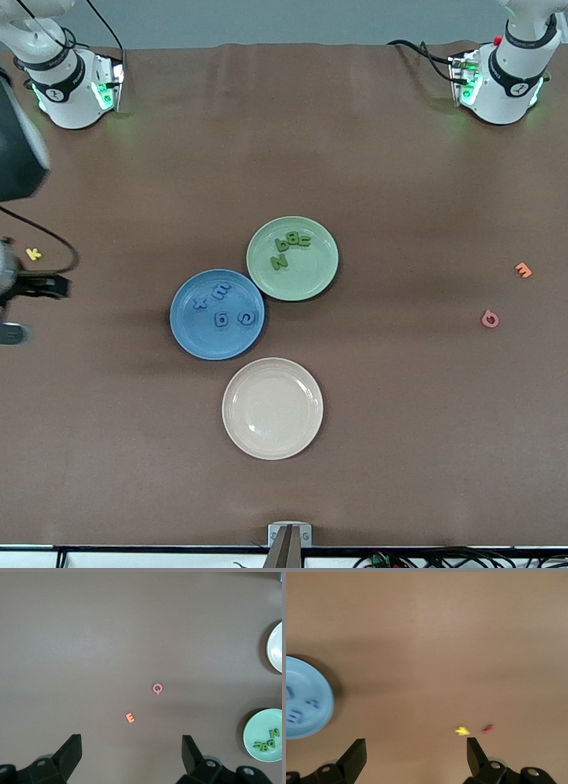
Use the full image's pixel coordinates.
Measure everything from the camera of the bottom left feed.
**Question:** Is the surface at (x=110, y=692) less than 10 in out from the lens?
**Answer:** no

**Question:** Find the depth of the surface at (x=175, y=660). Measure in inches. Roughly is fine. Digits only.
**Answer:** 24

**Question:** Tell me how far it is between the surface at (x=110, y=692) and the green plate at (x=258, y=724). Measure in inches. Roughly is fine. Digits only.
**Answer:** 22

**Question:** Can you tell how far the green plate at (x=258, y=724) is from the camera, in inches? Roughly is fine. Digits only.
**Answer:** 25

